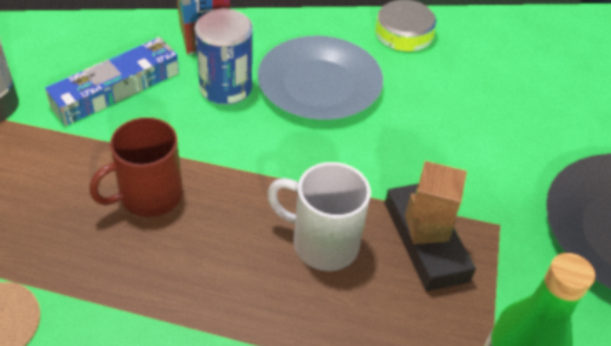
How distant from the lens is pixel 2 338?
0.730 m

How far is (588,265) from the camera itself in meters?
0.564

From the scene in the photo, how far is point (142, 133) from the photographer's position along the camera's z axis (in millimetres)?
845

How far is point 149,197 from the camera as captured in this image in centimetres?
82.2

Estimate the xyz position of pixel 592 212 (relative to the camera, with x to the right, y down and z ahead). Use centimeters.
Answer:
(33.2, 4.6, 89.4)

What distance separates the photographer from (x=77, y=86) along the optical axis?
3.074 feet

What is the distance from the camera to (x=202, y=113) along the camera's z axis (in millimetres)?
968

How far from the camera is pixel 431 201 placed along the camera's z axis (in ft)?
2.505

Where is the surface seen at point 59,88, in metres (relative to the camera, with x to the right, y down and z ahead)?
(-0.324, -0.111, 0.932)

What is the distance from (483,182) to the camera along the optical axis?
920 mm

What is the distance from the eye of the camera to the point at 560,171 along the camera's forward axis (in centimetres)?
90.8

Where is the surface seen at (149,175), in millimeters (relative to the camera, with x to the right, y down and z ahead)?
(-173, 3, 794)
